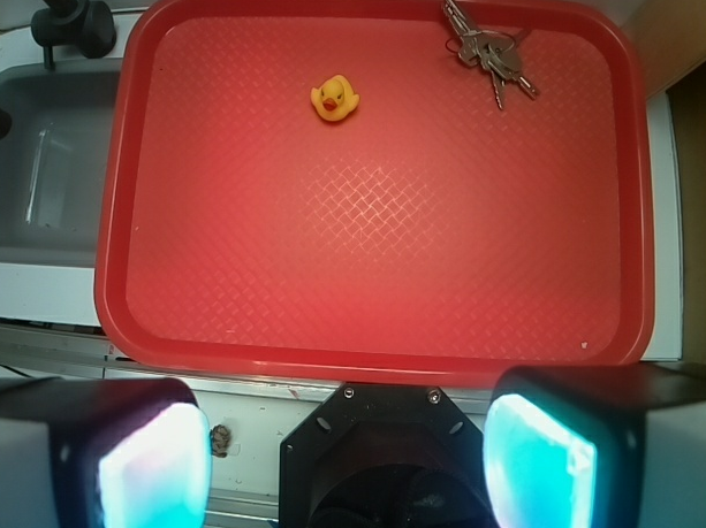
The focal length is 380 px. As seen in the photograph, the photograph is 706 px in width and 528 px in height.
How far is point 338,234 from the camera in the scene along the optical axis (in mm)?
280

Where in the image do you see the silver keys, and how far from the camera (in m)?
(487, 52), 0.290 m

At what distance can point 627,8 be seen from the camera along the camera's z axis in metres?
0.279

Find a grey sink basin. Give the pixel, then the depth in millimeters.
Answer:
(40,180), 291 millimeters

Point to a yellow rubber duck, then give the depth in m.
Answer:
(334, 100), 0.274 m

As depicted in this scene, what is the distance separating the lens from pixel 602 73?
294 mm

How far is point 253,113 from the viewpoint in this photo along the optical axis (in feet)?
0.947

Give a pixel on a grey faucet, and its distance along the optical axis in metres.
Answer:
(62, 18), 0.260 metres

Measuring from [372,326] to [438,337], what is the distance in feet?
0.156

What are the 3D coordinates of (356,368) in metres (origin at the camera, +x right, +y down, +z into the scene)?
(0.003, 0.071, 0.259)

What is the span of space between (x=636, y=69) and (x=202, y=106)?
34.3cm

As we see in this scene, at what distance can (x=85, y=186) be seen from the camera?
0.291m

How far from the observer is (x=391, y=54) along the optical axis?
11.59 inches

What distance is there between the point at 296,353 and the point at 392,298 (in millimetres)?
79

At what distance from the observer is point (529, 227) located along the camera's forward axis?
0.282 metres

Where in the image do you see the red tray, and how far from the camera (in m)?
[363, 357], 0.268 m

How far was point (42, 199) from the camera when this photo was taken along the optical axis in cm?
28.9

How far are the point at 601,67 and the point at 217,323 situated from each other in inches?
14.25

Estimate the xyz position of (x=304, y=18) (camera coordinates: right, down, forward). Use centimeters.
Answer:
(-3.8, -19.8, 29.7)
